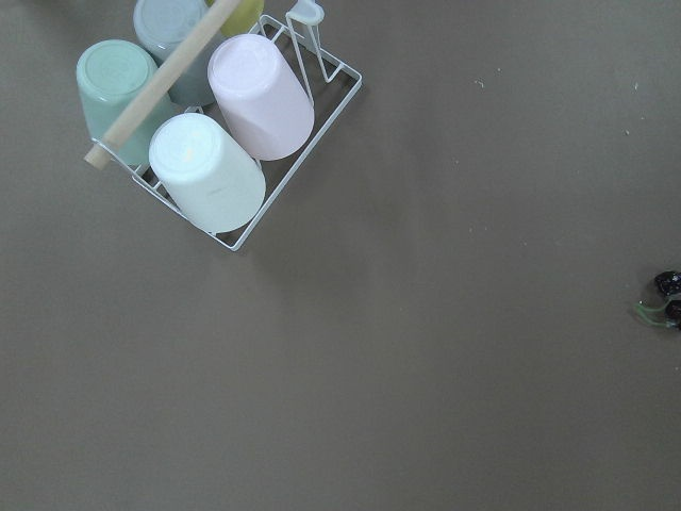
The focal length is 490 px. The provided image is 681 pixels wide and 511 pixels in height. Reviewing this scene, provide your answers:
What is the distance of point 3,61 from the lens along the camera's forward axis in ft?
1.77

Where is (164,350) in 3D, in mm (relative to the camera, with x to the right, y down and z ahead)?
(-172, 90, 482)

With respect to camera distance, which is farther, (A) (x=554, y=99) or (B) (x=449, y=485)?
(A) (x=554, y=99)

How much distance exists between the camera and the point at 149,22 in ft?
1.24

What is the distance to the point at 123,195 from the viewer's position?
1.674 ft

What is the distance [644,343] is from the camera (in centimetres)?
47.6

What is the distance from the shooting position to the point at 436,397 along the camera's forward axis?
471 mm

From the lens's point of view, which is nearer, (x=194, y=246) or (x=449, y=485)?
(x=449, y=485)

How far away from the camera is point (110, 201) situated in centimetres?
50.9

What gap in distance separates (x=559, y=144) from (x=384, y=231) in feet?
0.67

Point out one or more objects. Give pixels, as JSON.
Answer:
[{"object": "cup rack", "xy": [136, 178]}]

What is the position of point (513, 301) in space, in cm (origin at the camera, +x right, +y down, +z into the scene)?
(16.9, 4.2, 48.5)

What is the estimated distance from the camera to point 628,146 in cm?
51.1

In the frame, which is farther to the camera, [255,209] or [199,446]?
[199,446]

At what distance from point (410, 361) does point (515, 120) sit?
10.72 inches

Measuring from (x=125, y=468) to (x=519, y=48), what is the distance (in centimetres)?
58.3

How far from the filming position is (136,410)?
0.47 meters

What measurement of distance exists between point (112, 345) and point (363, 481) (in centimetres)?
27.4
